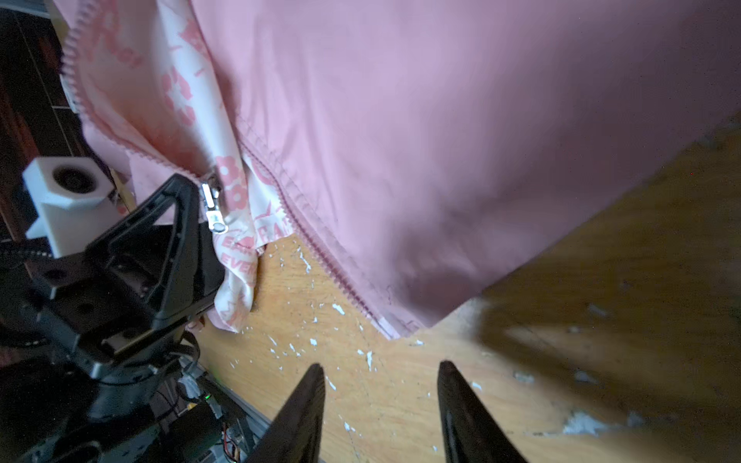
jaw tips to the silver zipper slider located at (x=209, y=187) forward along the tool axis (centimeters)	8
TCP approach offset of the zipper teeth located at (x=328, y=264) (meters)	0.04
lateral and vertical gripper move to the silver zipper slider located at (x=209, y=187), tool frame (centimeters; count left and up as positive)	[9, 4]
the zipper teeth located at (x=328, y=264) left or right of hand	left
